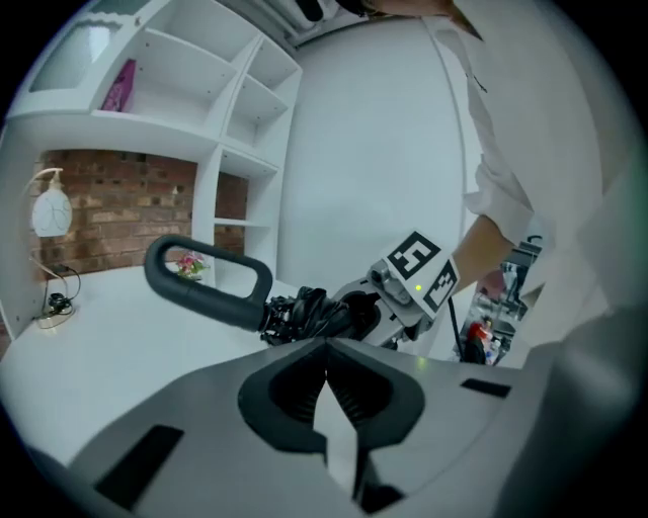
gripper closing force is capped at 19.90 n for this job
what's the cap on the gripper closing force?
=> 19.90 n
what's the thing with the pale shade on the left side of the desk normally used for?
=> it's a lamp, so it's normally used to light up the desk.
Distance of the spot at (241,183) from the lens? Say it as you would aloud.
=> seventy-six centimetres
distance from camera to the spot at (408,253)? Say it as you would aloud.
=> sixteen centimetres
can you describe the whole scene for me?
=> it's a fisheye view over a white desk with mostly empty white shelves above it and a brick-patterned backing. a lamp stands on the left, and a person in a white top is on the right, with their hand by a gripper device that has black and white square markers on it. a dark looped shape sticks out over the desk in the middle.
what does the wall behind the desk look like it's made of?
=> reddish-brown brick, or a brick print
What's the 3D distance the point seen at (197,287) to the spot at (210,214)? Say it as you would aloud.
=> forty-five centimetres
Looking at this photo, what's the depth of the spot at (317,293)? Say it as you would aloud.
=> sixteen centimetres
